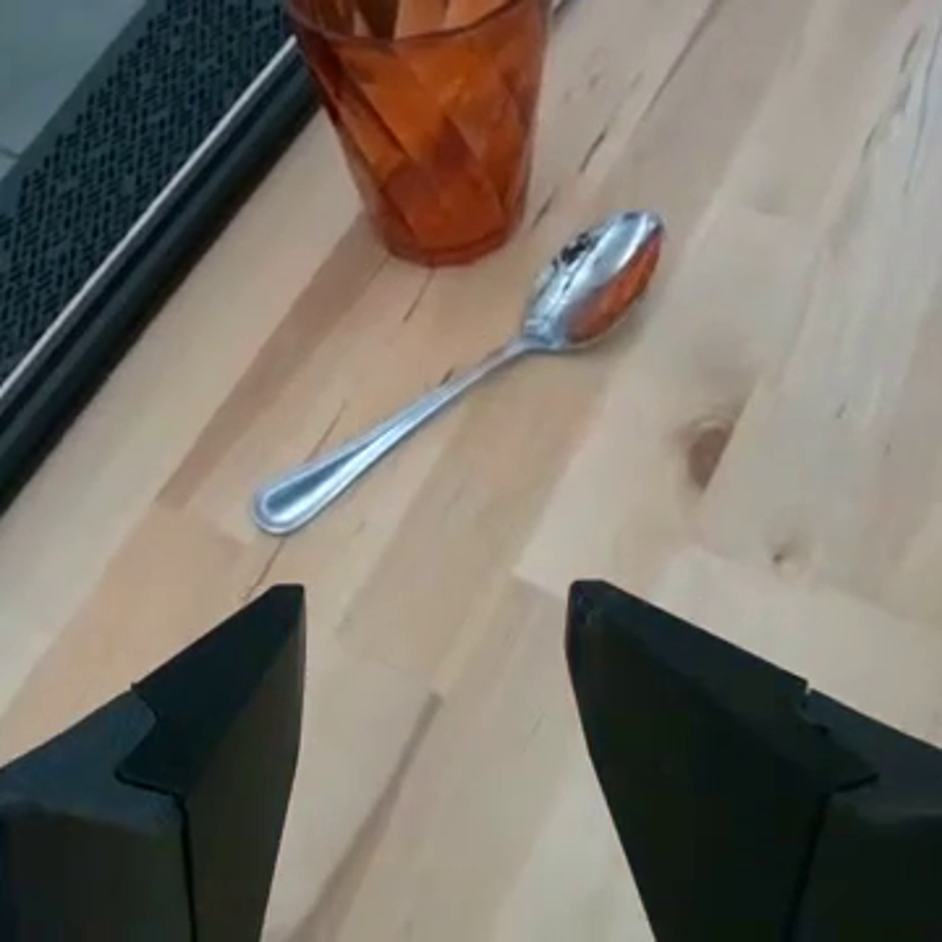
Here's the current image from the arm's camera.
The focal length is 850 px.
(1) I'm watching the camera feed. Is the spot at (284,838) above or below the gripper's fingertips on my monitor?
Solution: Below.
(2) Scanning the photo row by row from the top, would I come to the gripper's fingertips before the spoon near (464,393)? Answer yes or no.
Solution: No.
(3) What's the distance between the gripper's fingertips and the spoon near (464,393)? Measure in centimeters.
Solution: 21.9 cm.
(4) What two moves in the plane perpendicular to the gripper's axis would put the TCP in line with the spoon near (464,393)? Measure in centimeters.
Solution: Right: 2.7 cm, down: 2.4 cm.
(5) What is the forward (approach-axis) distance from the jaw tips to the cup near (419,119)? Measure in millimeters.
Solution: 208 mm.
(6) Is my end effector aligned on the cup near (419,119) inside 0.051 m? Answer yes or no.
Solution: No.
